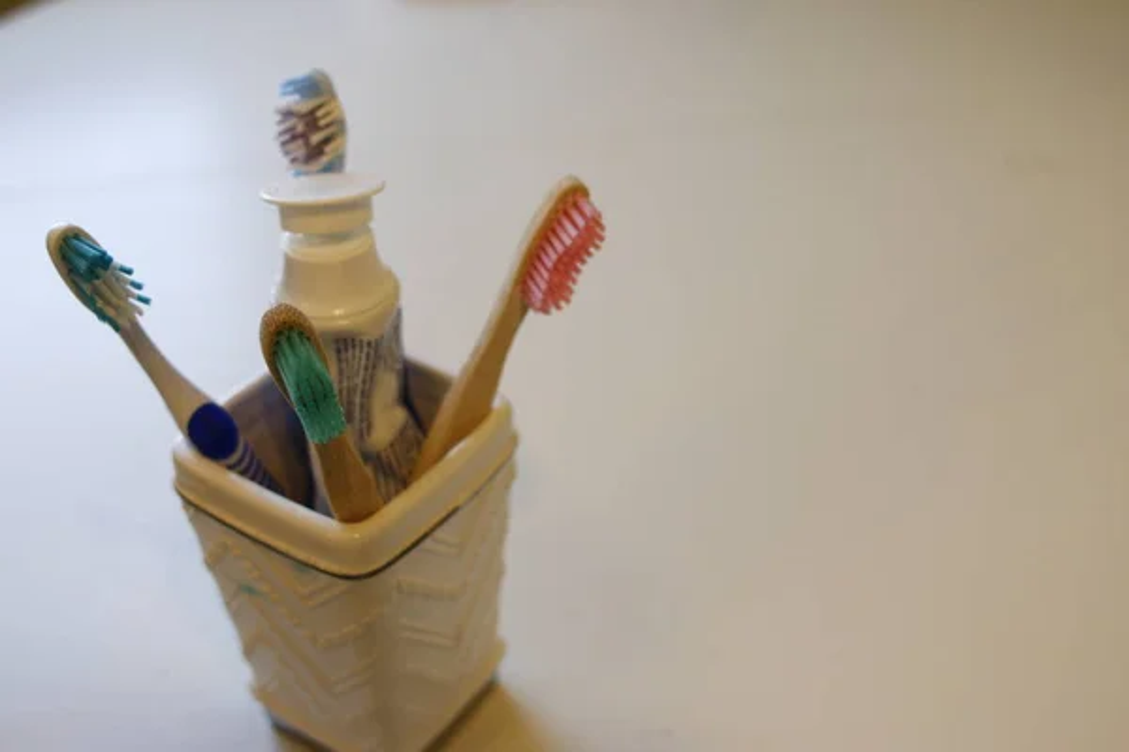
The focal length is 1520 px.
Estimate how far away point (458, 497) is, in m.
0.374
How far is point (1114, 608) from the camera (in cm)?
46.8
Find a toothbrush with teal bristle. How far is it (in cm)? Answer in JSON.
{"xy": [166, 378], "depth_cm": 36.9}
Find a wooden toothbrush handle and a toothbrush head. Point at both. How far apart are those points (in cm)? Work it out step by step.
Wooden toothbrush handle: pixel (473, 386), depth ≈ 37.8 cm
Toothbrush head: pixel (302, 371), depth ≈ 32.3 cm
Gap across the image ≈ 3.3 cm
Depth gap = 37.8 - 32.3 = 5.5 cm
Straight-line distance = √(gap across the image² + depth gap²) = √(3.3² + 5.5²) = 6.4 cm
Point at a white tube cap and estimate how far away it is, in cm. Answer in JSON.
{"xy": [324, 202], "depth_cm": 35.5}
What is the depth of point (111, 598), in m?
0.468
